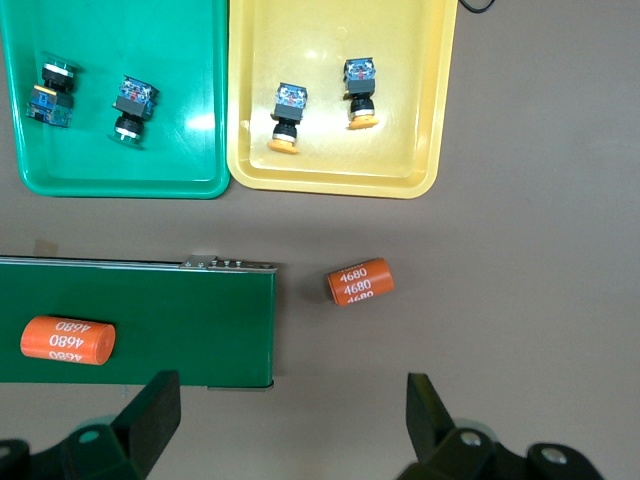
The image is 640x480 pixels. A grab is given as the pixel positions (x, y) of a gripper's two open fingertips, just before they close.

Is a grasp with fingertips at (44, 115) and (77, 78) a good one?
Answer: No

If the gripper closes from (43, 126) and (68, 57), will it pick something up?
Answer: Yes

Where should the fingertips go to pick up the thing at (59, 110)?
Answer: [[39, 78], [82, 115]]

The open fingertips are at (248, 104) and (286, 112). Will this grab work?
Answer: No

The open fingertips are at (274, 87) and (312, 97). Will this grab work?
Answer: Yes

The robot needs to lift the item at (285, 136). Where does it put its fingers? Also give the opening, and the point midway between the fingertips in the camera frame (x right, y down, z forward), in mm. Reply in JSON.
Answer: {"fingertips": [[264, 115], [308, 125]], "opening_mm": 57, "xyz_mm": [-45, -153, 487]}

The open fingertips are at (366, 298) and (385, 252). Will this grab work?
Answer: Yes

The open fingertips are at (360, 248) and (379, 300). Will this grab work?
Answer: Yes

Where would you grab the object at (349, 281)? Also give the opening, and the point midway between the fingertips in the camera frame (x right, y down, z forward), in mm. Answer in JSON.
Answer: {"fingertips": [[353, 253], [367, 300]], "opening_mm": 70, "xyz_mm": [52, 49, 529]}

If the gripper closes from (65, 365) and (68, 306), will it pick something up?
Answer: Yes

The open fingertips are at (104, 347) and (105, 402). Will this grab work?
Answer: No

